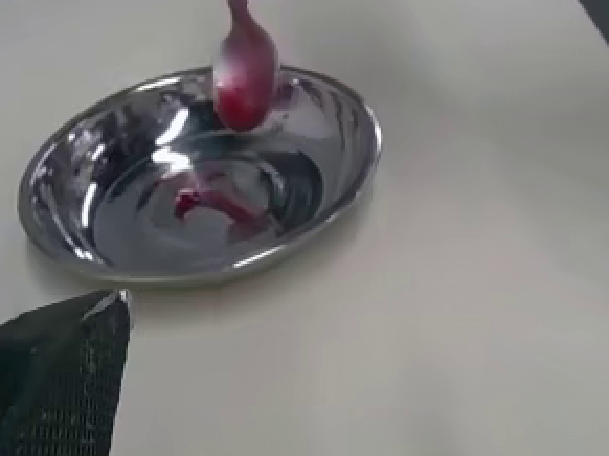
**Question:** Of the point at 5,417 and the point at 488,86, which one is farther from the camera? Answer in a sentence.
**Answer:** In terms of distance to the camera, between the point at 488,86 and the point at 5,417 the larger belongs to the point at 488,86.

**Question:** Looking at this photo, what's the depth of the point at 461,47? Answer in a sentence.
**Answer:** In this image, the depth of the point at 461,47 is roughly 404 mm.

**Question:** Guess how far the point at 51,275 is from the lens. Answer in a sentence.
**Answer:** The camera is separated from the point at 51,275 by 310 mm.

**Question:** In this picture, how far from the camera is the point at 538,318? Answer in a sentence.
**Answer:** The camera sees the point at 538,318 at a depth of 259 mm.

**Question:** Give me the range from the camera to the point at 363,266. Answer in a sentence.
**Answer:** From where the picture was taken, the point at 363,266 is about 291 mm away.

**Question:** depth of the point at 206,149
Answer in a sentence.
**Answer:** Seen from the camera, the point at 206,149 lies at a depth of 347 mm.

